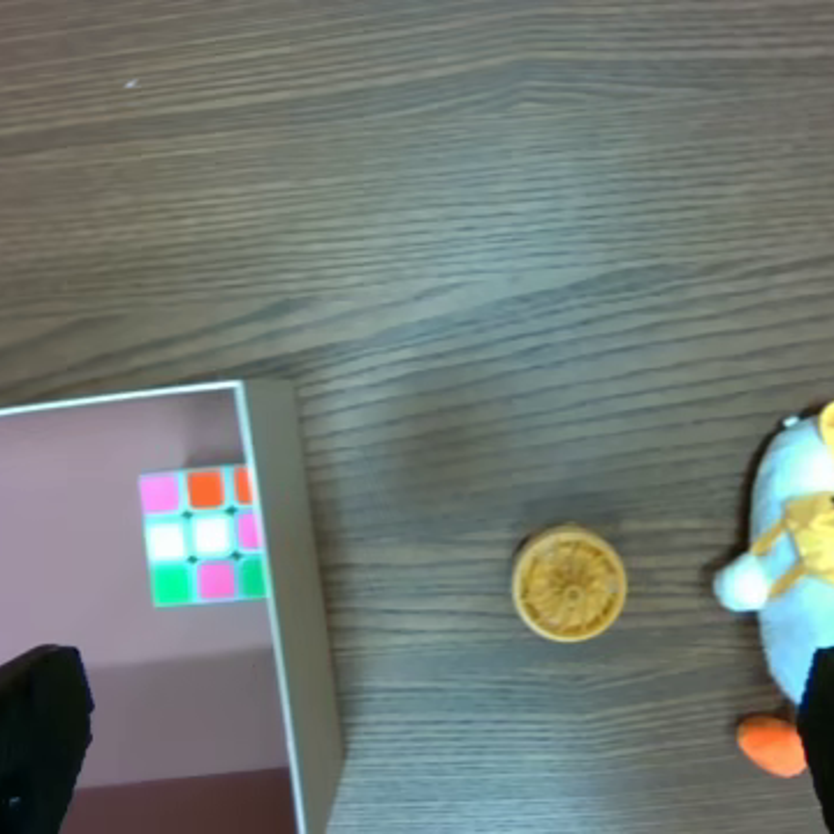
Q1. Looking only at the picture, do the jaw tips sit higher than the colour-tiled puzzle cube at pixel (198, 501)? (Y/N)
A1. N

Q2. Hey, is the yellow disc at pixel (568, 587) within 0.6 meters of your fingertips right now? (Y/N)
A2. Y

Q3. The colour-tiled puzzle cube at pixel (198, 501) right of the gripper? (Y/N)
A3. N

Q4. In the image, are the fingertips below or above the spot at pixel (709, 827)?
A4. above

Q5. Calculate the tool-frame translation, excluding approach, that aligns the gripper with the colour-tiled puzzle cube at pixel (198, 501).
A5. 0.097 meters to the left, then 0.090 meters down

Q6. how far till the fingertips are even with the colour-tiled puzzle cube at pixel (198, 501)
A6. approximately 0.193 meters

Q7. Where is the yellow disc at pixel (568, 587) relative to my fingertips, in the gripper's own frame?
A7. 0.060 meters to the right, then 0.138 meters down, then 0.202 meters forward

